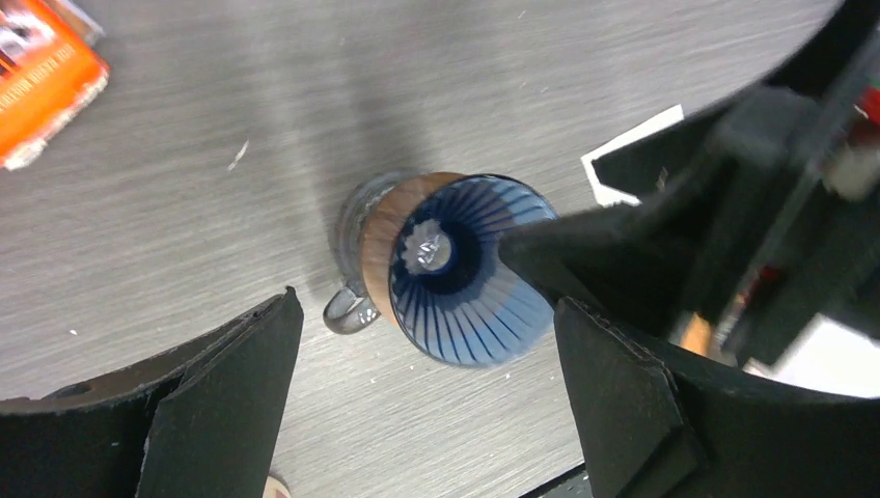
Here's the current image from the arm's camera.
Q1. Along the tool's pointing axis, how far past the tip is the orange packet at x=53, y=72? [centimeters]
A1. Around 15.4 cm

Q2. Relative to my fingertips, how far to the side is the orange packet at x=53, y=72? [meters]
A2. Left: 0.212 m

